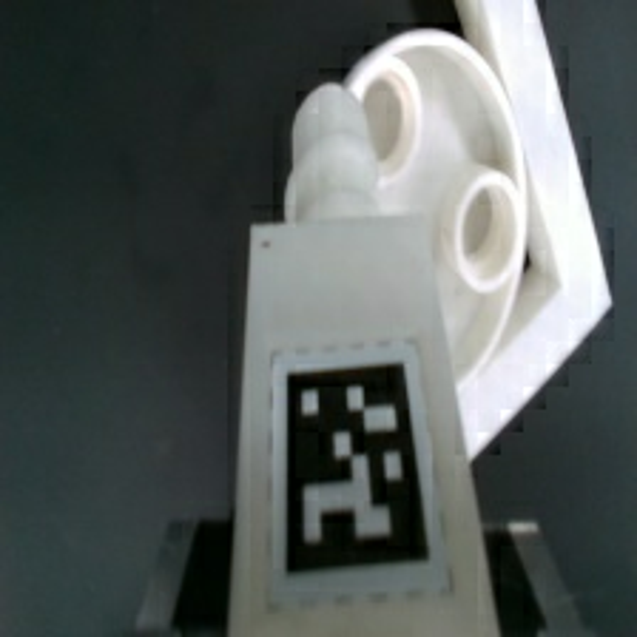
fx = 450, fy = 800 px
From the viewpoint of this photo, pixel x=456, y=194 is 0.21 m away.
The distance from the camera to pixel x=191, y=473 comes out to 0.25 m.
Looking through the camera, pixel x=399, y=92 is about 0.20 m away.
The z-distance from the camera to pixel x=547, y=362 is 0.22 m.
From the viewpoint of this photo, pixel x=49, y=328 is 0.23 m away.
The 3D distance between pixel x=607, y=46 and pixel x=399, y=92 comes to 0.11 m.
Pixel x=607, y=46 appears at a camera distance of 0.23 m.
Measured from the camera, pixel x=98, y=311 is 0.23 m away.
